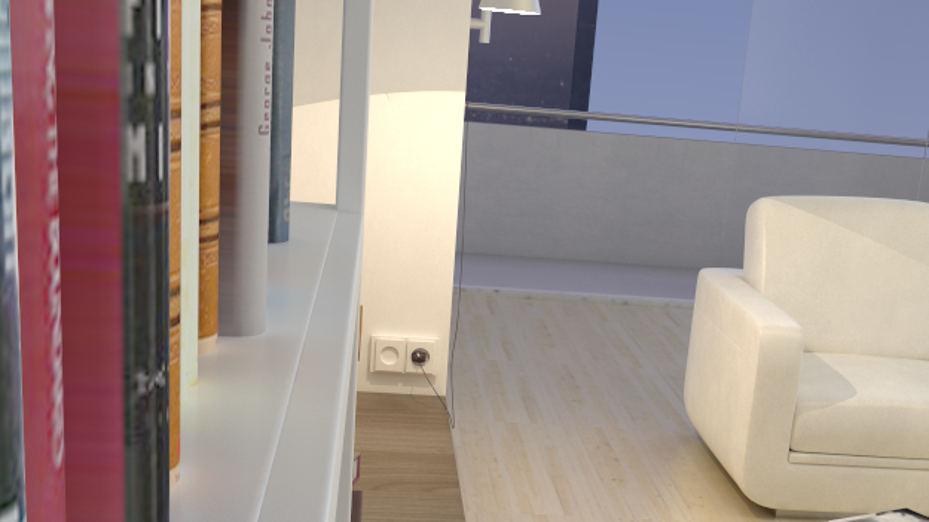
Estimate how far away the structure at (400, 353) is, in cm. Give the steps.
Endpoints: (369, 354), (436, 356)
Real size ≈ 20.6 cm
Apparent size = √((436 − 369)² + (356 − 354)²) = 67 px
Focal length ≈ 1320 px
Distance = focal length × real size / apparent size = 1320 × 20.6 / 67 = 405.9 cm
